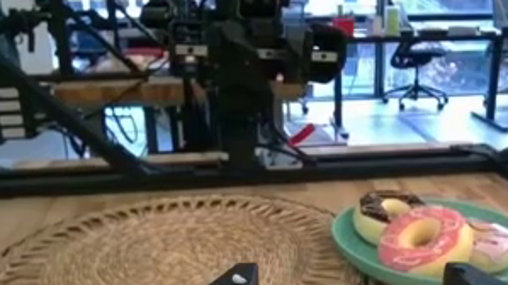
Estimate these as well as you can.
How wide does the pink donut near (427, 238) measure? Roughly 7.8 cm.
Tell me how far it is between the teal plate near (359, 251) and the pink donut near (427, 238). Roughly 6.7 cm.
